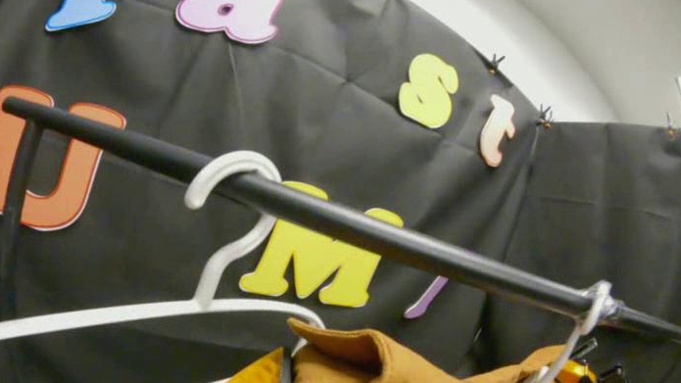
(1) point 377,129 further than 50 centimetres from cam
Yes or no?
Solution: Yes.
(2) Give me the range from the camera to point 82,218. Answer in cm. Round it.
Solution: 42 centimetres.
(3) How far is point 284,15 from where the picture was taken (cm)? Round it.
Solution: 56 centimetres.
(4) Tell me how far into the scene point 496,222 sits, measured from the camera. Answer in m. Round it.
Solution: 0.90 metres.
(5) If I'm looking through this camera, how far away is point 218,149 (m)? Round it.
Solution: 0.54 metres.
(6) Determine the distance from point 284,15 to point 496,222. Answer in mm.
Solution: 866 millimetres.
